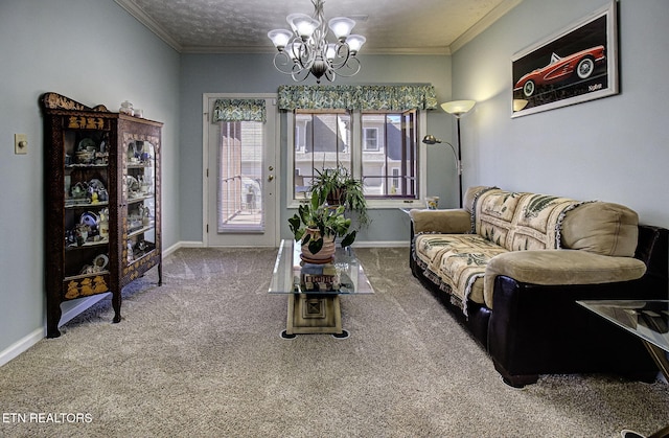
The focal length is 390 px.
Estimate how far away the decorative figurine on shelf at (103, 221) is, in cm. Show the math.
Endpoints: (103, 208), (103, 238)
Physical span ~ 21.3 cm
Span in pixels = 238 - 208 = 30 px
Depth = focal length * physical span / span in pixels = 390 * 21.3 / 30 = 276.9 cm
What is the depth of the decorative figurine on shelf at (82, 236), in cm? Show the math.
Endpoints: (83, 224), (80, 246)
Physical span ~ 15.2 cm
Span in pixels = sqrt((83 - 80)**2 + (246 - 224)**2) = 22 px
Depth = focal length * physical span / span in pixels = 390 * 15.2 / 22 = 269.5 cm
